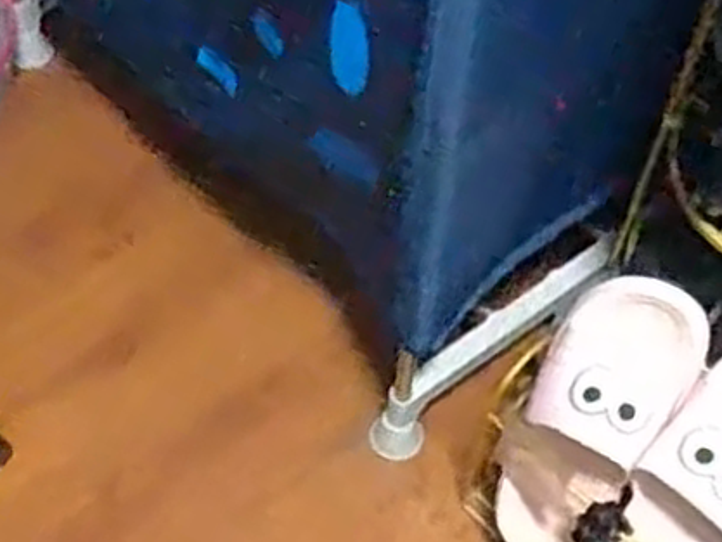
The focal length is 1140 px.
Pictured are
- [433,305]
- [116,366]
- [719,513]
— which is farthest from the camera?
[116,366]

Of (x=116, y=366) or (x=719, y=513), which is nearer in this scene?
(x=719, y=513)

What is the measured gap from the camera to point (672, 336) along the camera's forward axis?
83.4 cm

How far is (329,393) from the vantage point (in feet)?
3.592

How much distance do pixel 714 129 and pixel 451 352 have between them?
34.3 cm

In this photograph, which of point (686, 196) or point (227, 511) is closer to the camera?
point (686, 196)

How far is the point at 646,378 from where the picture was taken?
0.836 metres

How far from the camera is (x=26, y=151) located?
1.195 meters

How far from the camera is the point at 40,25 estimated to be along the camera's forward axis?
1.259 m

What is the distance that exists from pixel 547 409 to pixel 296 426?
11.68 inches

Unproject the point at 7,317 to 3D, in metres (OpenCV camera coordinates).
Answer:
(-0.337, 0.045, 1.096)

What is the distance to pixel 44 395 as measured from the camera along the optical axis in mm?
1067

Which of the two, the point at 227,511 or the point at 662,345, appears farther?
the point at 227,511

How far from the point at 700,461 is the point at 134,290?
1.914 feet

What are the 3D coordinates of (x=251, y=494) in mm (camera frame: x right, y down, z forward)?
(-99, 203, 1030)

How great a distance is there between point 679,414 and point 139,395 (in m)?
0.507

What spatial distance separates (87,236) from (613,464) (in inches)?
22.89

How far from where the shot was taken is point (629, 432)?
83.6cm

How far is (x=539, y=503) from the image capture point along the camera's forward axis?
3.092 feet

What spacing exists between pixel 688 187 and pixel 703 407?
6.55 inches

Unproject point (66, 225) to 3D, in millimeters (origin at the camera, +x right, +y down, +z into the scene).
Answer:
(-297, -45, 1162)

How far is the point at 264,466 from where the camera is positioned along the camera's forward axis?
1.047 meters

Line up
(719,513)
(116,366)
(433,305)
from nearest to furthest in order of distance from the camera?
(719,513) < (433,305) < (116,366)
